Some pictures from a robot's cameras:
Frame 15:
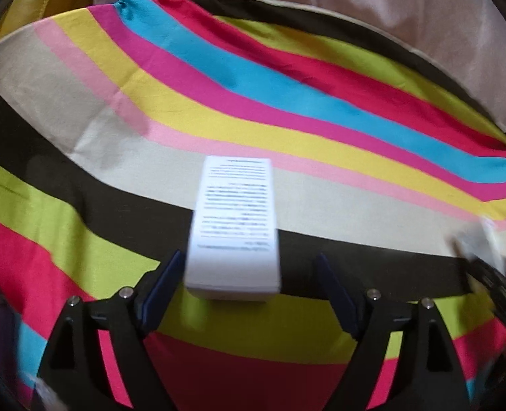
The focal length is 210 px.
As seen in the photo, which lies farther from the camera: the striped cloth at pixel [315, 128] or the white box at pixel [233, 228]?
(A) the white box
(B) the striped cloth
(B)

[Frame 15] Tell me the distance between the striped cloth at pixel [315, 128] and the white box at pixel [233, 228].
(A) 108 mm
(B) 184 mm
(B)

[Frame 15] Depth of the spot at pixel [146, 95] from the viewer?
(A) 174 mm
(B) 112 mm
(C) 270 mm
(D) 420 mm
(A)

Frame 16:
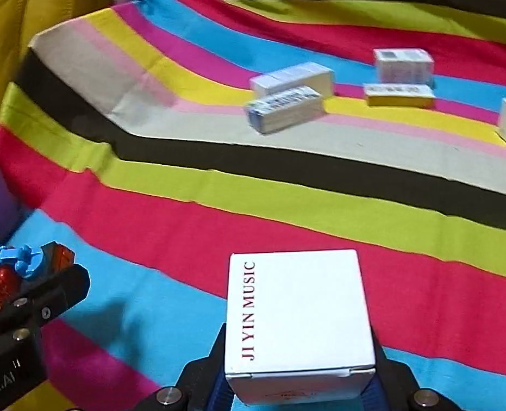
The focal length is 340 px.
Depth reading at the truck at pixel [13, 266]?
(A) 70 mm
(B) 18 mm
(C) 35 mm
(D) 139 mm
(D)

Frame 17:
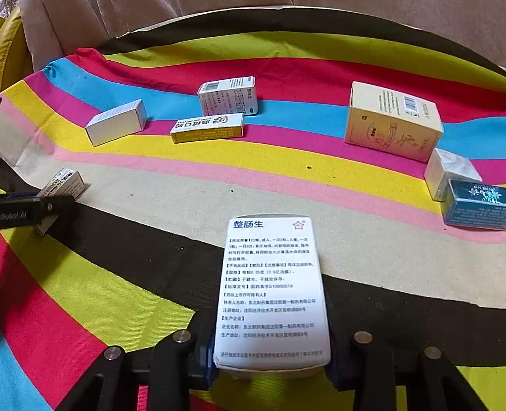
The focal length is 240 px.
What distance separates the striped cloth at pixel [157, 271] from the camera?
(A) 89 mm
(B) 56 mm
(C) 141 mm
(C)

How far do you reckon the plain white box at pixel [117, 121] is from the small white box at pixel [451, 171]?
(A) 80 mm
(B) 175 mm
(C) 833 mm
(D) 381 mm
(D)

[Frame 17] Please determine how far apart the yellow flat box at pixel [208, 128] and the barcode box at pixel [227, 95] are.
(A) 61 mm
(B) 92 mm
(A)

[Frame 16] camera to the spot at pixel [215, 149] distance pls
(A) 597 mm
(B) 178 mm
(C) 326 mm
(C)

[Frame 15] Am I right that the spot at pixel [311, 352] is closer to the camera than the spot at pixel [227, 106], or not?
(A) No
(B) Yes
(B)

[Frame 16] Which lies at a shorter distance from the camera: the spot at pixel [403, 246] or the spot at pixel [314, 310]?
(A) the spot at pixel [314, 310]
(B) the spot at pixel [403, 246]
(A)

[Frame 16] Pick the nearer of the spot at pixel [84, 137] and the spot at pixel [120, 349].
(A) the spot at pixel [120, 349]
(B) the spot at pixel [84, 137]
(A)

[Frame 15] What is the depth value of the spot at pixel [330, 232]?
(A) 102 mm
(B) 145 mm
(B)

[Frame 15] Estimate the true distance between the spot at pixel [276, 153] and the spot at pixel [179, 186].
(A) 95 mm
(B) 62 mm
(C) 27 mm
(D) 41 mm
(A)

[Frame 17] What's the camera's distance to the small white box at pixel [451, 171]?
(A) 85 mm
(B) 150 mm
(B)

